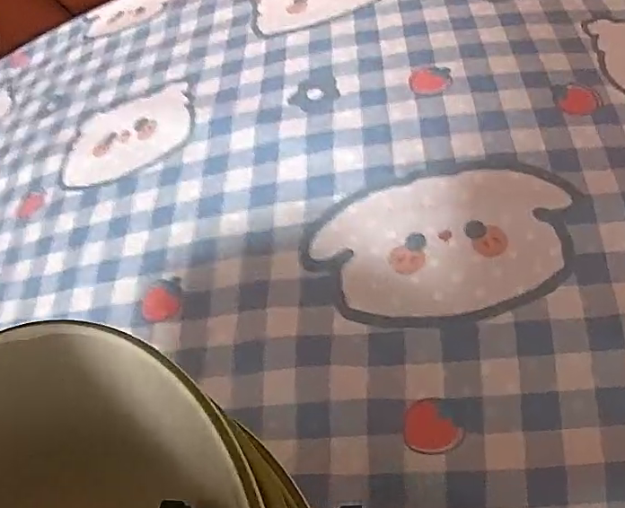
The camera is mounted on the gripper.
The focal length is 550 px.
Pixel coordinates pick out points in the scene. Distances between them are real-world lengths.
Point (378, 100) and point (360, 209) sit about 2.9 inches from each other.
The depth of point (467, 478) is 7.1 inches.
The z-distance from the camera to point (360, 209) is 10.0 inches.
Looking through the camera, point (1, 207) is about 14.0 inches away.
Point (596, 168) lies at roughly 9.1 inches from the camera.
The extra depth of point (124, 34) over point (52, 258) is 4.6 inches.
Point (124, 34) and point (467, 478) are 16.4 inches apart.
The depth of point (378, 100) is 11.4 inches.
